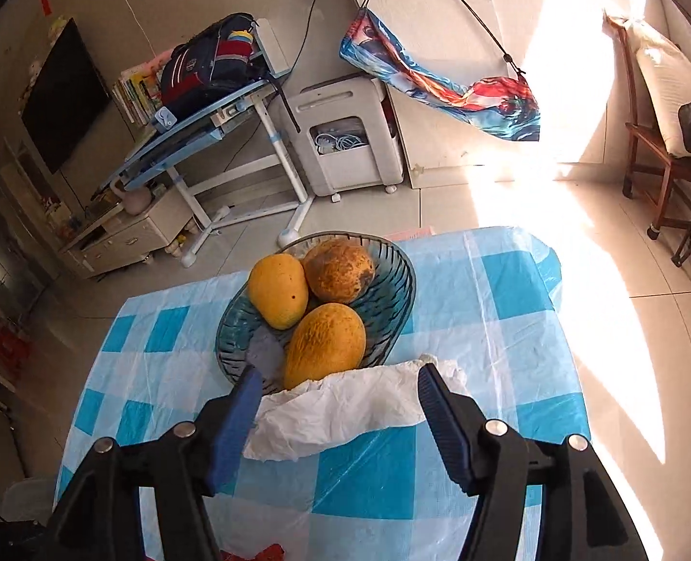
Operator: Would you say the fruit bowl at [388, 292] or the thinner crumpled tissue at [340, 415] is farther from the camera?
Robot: In terms of distance to the camera, between the fruit bowl at [388, 292] and the thinner crumpled tissue at [340, 415] the larger belongs to the fruit bowl.
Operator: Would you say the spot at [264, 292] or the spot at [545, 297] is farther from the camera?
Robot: In terms of distance to the camera, between the spot at [264, 292] and the spot at [545, 297] the larger belongs to the spot at [264, 292].
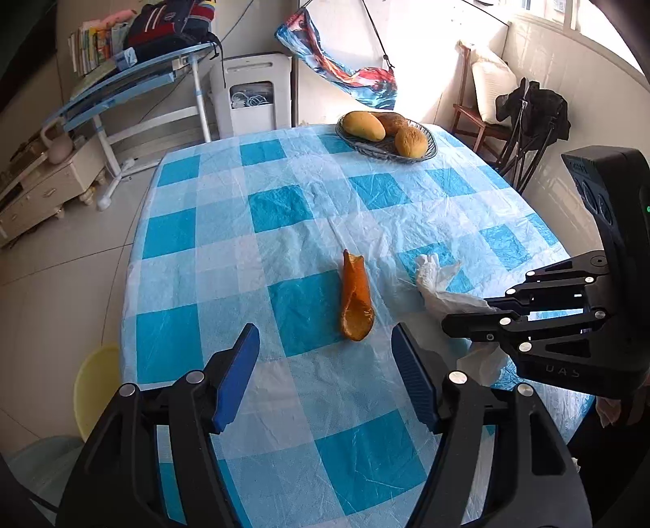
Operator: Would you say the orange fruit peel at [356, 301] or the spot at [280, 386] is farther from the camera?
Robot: In terms of distance to the camera, between the orange fruit peel at [356, 301] and the spot at [280, 386] the larger belongs to the orange fruit peel at [356, 301].
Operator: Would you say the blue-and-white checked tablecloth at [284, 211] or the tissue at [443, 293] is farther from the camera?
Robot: In terms of distance to the camera, between the blue-and-white checked tablecloth at [284, 211] and the tissue at [443, 293] the larger belongs to the blue-and-white checked tablecloth.
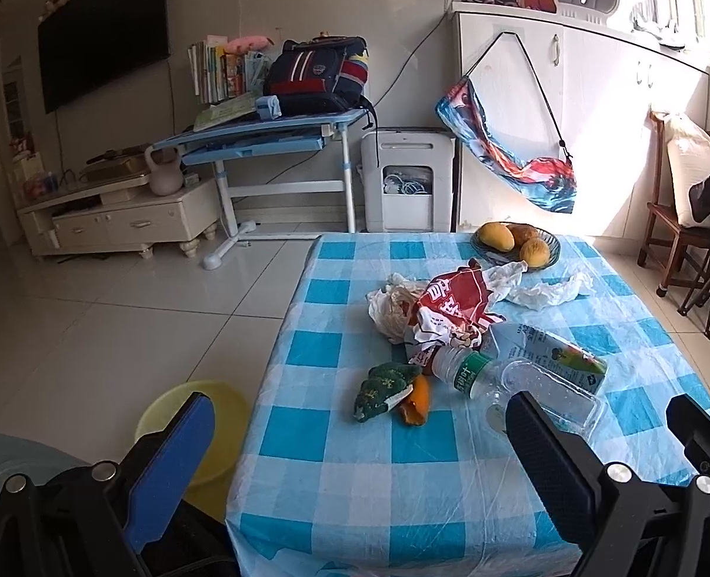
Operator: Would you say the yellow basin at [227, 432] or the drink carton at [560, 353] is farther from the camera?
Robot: In terms of distance to the camera, between the yellow basin at [227, 432] and the drink carton at [560, 353] the larger belongs to the yellow basin.
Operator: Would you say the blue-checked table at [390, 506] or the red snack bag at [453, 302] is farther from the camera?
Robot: In terms of distance to the camera, between the blue-checked table at [390, 506] and the red snack bag at [453, 302] the larger belongs to the red snack bag.
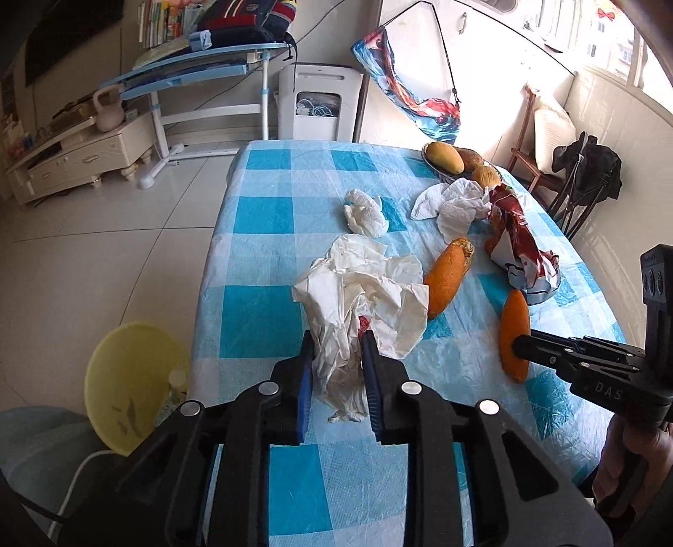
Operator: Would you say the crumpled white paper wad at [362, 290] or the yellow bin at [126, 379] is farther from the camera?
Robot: In terms of distance to the camera, between the crumpled white paper wad at [362, 290] and the yellow bin at [126, 379] the larger belongs to the yellow bin.
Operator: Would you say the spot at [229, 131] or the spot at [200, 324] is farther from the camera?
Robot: In terms of distance to the camera, between the spot at [229, 131] and the spot at [200, 324] the larger belongs to the spot at [229, 131].
